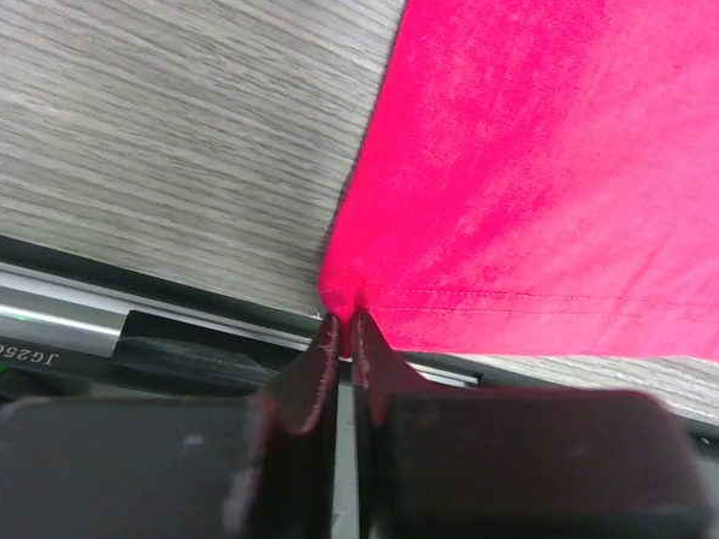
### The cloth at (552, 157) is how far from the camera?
about 0.13m

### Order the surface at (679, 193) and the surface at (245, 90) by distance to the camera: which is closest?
the surface at (245, 90)

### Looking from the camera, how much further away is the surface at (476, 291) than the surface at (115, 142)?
about 0.04m

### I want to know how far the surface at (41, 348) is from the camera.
about 0.13m

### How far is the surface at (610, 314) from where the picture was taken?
about 0.17m

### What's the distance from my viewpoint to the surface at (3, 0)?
about 0.09m

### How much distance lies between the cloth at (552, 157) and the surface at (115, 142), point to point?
about 0.11m

